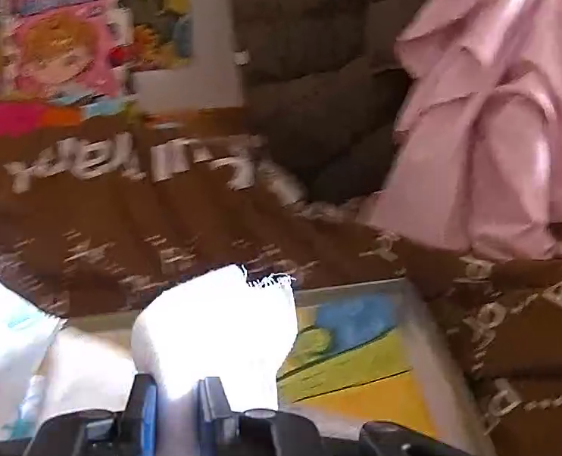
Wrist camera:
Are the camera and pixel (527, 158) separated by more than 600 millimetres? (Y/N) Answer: N
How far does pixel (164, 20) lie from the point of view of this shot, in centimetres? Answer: 105.3 centimetres
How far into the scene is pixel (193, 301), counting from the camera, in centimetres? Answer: 15.3 centimetres
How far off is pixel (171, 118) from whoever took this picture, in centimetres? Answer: 107.0 centimetres
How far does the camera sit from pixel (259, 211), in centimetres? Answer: 57.2 centimetres
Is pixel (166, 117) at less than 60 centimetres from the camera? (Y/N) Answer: N
